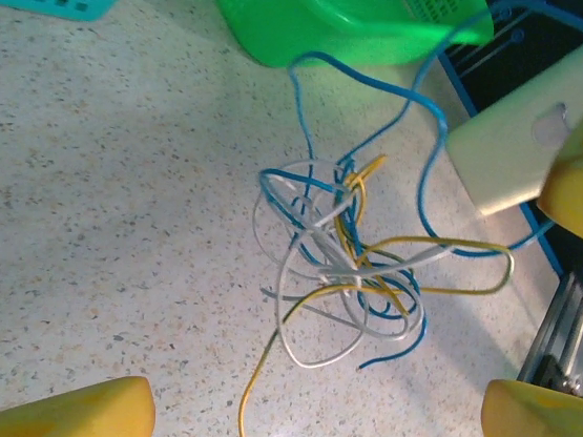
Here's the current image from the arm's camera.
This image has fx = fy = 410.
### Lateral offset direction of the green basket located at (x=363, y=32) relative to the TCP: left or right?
Pretty sure it's right.

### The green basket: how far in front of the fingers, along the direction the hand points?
Looks like 0.264 metres.

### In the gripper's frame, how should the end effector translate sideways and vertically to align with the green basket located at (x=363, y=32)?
Move the gripper 0.032 metres to the right and 0.081 metres up.

